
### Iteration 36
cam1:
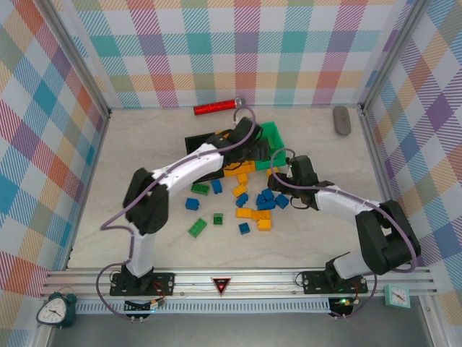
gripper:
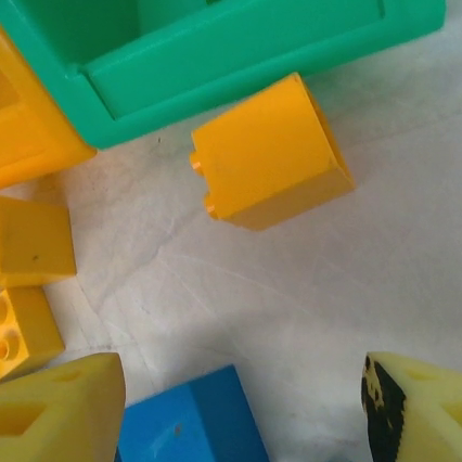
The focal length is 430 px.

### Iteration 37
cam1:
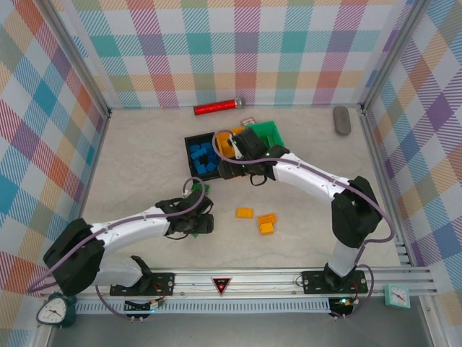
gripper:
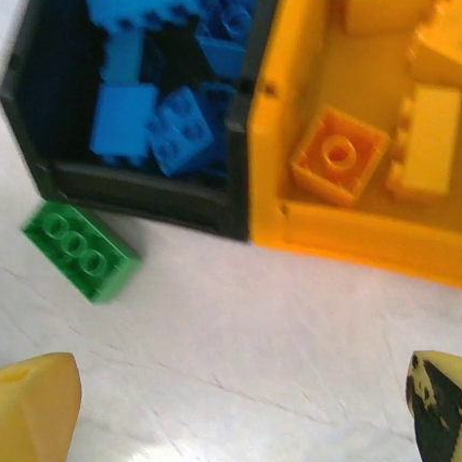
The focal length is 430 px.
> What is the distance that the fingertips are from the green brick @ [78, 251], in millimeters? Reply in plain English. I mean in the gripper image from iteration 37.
About 169 mm from the green brick @ [78, 251].
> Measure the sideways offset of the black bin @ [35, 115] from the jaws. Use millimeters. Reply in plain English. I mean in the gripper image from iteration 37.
About 100 mm left, I think.
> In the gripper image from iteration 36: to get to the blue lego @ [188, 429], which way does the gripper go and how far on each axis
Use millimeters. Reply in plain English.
15 mm left, 37 mm down and 14 mm forward.
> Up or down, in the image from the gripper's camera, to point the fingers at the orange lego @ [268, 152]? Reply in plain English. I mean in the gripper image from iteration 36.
Move up in the image.
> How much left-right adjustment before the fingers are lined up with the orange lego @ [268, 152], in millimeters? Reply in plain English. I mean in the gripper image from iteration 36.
Roughly 8 mm right.
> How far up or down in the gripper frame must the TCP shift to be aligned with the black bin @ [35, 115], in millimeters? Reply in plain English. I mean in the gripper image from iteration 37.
Nudge it 24 mm up.
